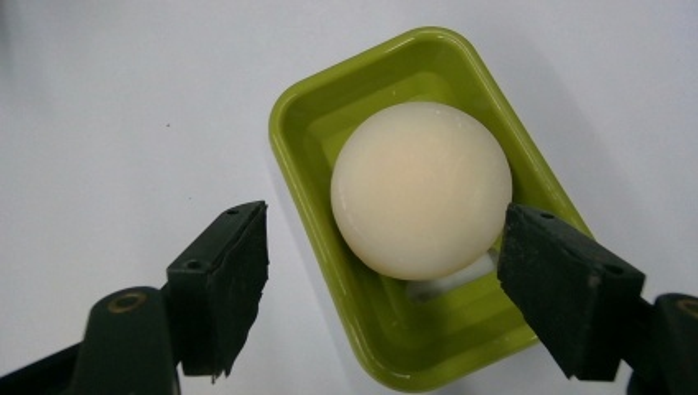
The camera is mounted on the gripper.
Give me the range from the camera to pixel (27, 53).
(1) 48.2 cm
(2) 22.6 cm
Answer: (2)
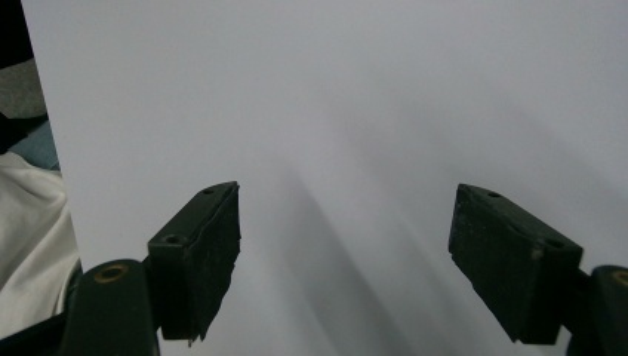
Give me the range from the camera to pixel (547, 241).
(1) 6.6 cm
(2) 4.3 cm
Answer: (1)
